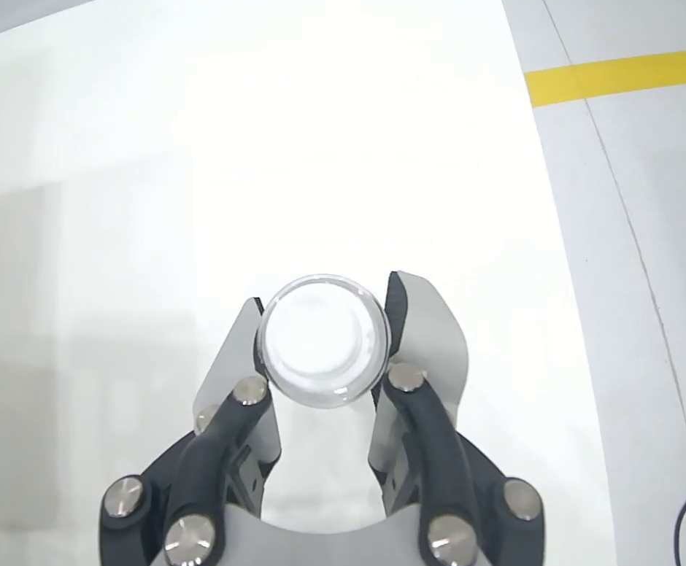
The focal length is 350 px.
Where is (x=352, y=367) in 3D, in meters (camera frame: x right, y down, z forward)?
(0.002, 0.021, 0.087)

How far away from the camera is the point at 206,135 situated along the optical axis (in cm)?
22.9

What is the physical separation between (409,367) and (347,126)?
184mm

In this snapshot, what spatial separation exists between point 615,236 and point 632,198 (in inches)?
4.22

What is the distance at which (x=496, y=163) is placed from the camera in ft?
0.697

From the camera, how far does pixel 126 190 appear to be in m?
0.228

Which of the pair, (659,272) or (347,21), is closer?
(347,21)

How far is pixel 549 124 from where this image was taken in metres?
0.824

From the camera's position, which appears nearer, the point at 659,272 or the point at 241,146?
the point at 241,146

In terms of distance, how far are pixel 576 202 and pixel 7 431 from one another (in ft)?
3.192

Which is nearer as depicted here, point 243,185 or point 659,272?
point 243,185

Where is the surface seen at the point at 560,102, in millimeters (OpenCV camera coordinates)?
(534, -440, 833)

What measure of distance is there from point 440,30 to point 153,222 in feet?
0.751

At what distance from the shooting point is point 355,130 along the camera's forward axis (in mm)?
222

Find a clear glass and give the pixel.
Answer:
[326,351]

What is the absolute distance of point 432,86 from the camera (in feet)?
0.732

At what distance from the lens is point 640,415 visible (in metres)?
0.684

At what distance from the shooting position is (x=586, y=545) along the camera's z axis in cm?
17.5
